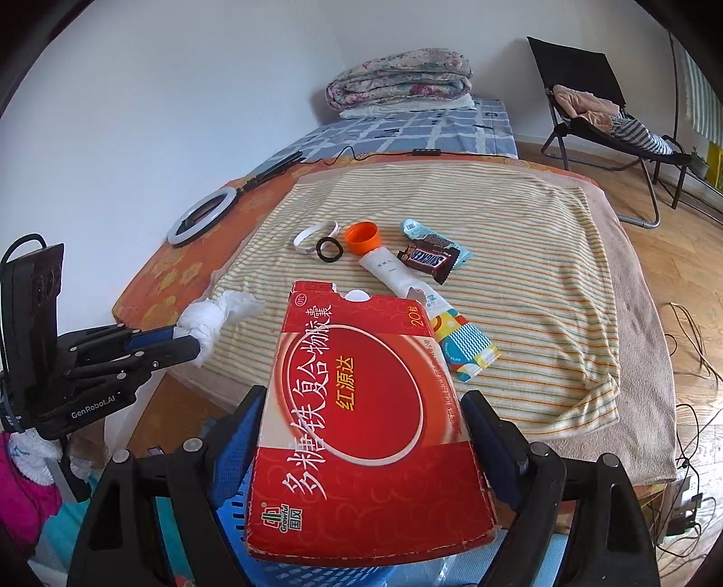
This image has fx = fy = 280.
Q1. Compute the depth of the box at (x=361, y=433) in camera coordinates. I need it in millimetres. Answer n/a if you can't see it.
A1. Looks like 91 mm.

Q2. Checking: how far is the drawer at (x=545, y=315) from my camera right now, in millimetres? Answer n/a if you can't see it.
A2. n/a

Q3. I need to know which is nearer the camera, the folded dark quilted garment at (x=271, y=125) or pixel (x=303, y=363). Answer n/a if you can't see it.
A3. n/a

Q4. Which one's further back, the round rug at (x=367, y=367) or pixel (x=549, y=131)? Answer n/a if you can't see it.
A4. n/a

